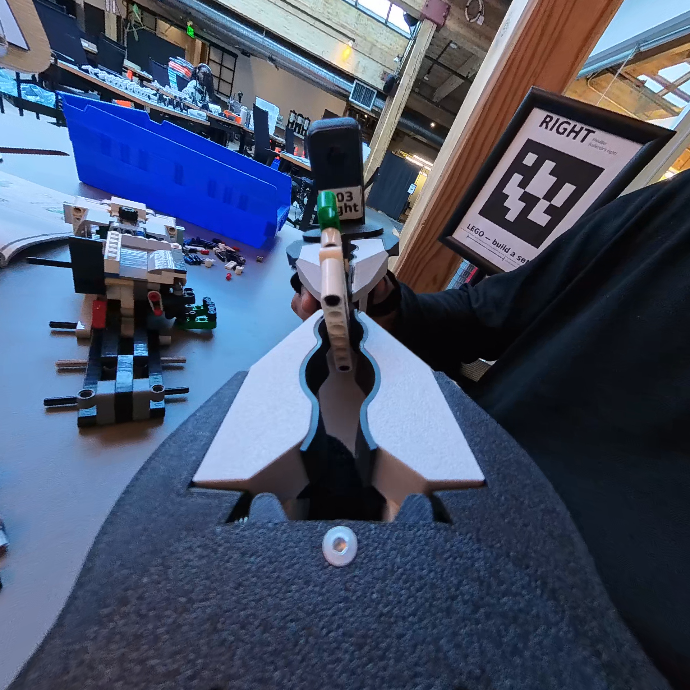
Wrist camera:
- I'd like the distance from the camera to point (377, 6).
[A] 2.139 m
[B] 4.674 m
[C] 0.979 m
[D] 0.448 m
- [B]
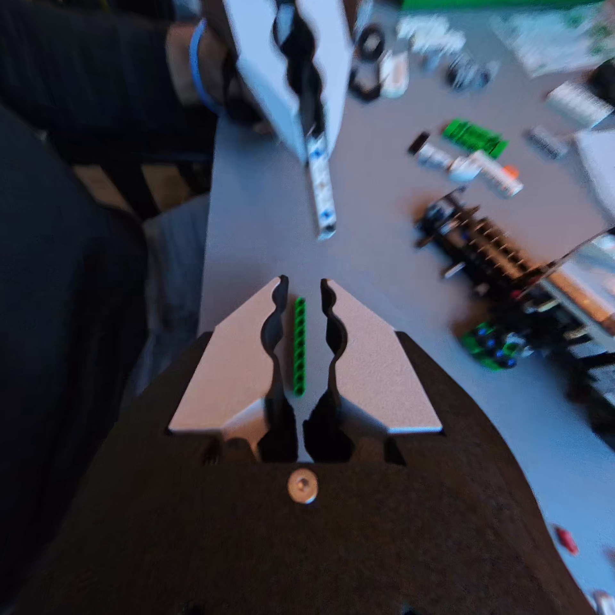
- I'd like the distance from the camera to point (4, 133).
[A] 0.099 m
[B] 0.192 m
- [B]
